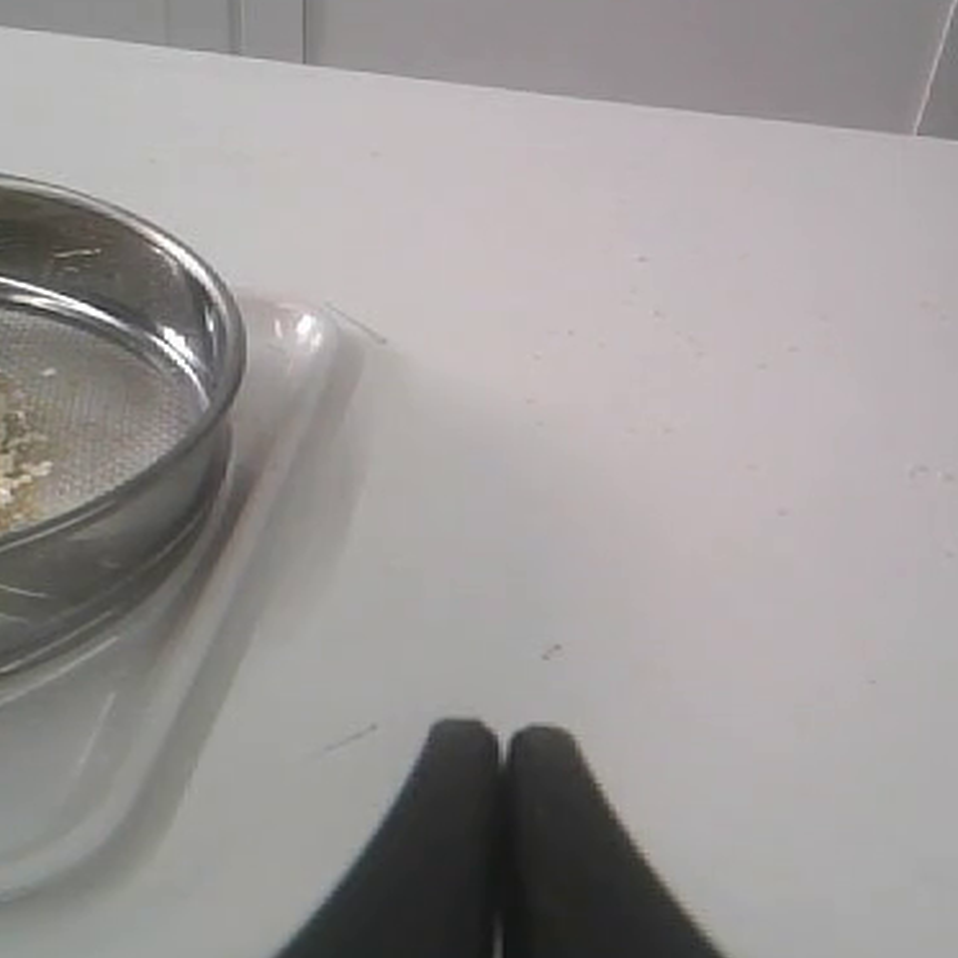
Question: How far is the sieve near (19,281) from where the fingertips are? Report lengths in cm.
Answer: 36.4 cm.

